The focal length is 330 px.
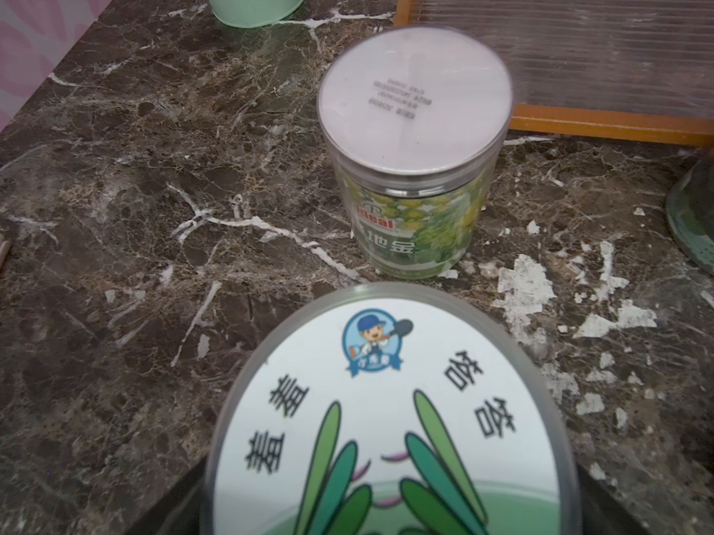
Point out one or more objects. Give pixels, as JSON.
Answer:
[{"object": "leaf-lid jar", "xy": [378, 432]}]

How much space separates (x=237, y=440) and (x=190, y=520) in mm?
15

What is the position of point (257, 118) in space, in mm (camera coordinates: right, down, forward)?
(-83, -119, 289)

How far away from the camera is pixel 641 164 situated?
0.213 meters

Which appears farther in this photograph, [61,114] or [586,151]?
[61,114]

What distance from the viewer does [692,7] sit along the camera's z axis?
0.255 m

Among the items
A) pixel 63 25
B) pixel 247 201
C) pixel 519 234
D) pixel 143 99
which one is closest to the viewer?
pixel 519 234

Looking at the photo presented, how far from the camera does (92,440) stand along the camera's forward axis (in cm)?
20.2

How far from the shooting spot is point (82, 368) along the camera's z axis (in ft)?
0.727

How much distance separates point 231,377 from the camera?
203 mm

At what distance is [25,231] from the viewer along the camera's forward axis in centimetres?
27.6

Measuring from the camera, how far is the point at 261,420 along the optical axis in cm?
7.5

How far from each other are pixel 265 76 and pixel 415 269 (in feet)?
0.778

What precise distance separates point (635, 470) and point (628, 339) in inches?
2.46

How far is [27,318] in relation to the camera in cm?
24.3

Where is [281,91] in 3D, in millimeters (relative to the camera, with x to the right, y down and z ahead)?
(-66, -147, 299)

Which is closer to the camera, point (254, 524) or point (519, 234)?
point (254, 524)

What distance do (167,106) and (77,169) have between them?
0.289 ft
